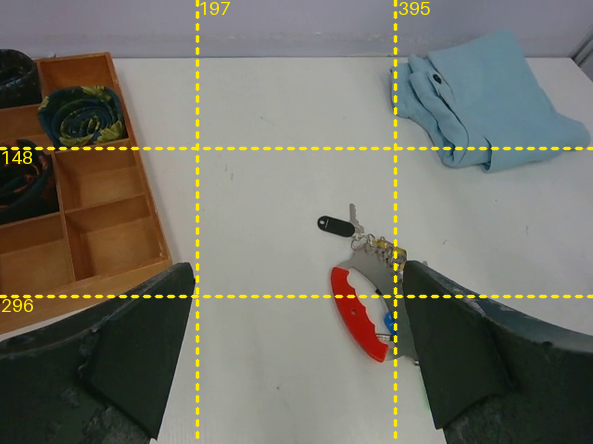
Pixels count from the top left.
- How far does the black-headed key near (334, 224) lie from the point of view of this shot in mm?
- 461 millimetres.
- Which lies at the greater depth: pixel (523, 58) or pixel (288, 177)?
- Pixel (523, 58).
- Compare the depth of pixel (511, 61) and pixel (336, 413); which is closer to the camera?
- Pixel (336, 413).
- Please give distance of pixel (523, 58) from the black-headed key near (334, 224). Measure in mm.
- 465 millimetres.
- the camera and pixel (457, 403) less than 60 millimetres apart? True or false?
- False.
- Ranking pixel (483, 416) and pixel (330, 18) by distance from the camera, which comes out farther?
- Pixel (330, 18).
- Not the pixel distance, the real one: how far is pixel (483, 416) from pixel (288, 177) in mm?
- 429 millimetres.
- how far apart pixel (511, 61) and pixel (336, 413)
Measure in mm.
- 613 millimetres.
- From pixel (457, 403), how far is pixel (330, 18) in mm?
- 640 millimetres.
